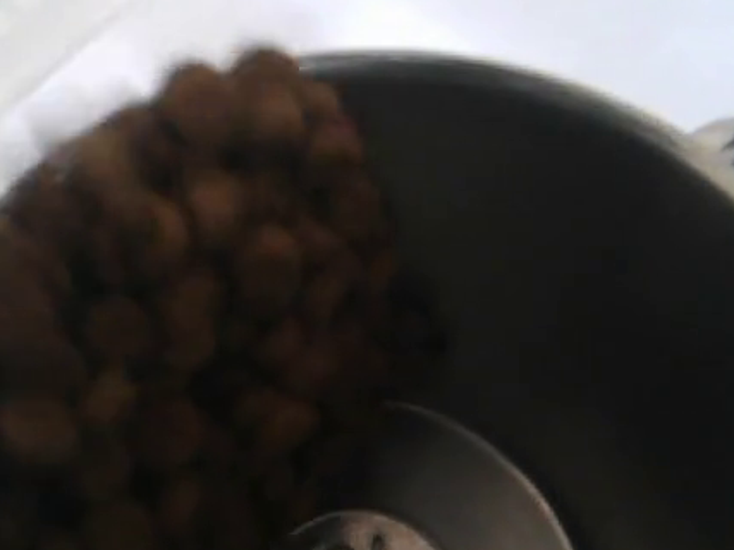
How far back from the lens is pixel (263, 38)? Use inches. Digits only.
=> 15.7
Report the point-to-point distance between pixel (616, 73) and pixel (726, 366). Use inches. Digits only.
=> 12.1
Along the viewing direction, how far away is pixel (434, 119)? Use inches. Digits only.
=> 3.9
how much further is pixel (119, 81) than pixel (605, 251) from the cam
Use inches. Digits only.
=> 12.3
